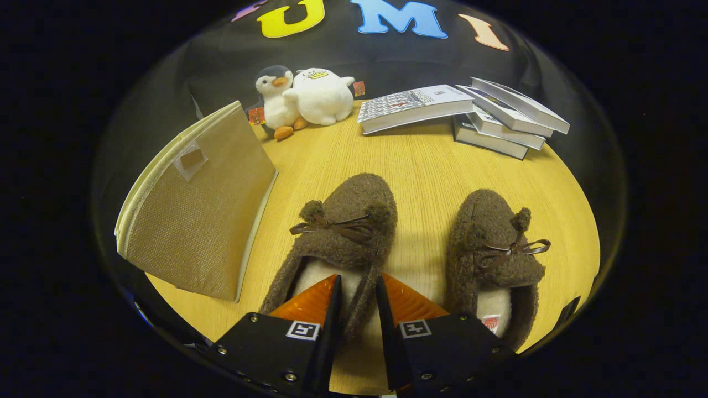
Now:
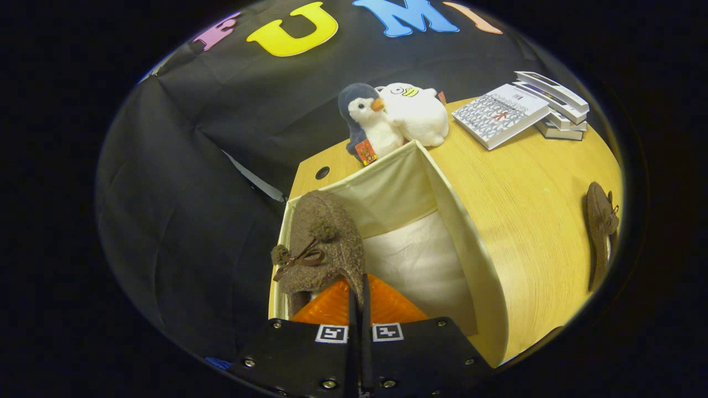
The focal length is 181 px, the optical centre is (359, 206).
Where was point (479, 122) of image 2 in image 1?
[372, 109]
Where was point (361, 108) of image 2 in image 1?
[264, 83]
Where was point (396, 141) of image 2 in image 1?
[285, 113]
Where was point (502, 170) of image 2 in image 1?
[359, 151]
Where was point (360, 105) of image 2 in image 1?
[264, 81]
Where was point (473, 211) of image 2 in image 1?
[299, 178]
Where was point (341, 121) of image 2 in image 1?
hidden
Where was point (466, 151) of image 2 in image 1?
[340, 132]
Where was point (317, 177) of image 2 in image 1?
hidden
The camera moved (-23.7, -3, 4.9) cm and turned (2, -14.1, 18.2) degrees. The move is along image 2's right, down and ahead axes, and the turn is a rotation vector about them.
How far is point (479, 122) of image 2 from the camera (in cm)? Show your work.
In image 1: (372, 109)
Lens distortion: too large to triangulate
Depth by eye ≈ 30.5 cm
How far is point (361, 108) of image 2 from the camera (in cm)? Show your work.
In image 1: (264, 83)
Lens distortion: too large to triangulate
Depth by eye ≈ 29.8 cm
